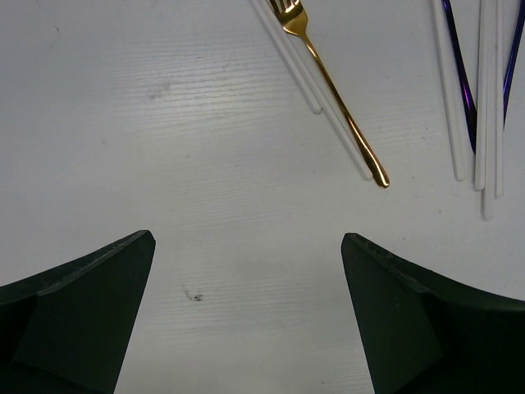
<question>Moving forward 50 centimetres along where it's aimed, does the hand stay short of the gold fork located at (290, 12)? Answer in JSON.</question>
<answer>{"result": false}</answer>
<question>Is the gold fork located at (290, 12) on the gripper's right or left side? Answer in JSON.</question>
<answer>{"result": "right"}</answer>
